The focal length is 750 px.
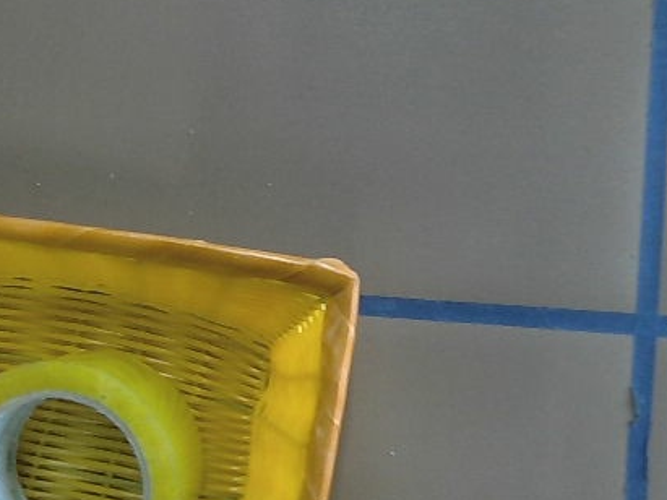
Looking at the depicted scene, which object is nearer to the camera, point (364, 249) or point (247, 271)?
point (247, 271)

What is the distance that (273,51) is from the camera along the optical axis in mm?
374

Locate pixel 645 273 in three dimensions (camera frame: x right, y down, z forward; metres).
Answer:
(0.146, 0.011, 0.359)

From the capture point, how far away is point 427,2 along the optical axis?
1.218 ft

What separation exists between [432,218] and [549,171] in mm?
59

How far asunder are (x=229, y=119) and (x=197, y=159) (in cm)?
2.6

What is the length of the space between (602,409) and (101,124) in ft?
0.921

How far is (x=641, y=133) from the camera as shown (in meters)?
0.363

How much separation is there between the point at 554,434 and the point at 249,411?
0.474 ft

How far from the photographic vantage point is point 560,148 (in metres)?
0.364

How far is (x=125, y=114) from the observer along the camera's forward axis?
376 mm

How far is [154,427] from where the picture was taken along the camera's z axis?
12.17 inches

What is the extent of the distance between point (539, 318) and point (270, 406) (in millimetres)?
134

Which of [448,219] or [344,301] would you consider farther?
[448,219]

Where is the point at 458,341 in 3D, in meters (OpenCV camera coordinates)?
(0.060, 0.044, 0.360)

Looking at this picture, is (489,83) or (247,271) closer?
(247,271)

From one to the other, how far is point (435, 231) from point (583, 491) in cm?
14.0

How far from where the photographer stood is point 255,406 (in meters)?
0.355

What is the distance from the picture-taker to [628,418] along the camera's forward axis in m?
0.354

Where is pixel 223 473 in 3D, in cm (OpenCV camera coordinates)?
(-5.3, 10.7, 35.6)

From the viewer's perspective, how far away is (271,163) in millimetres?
371
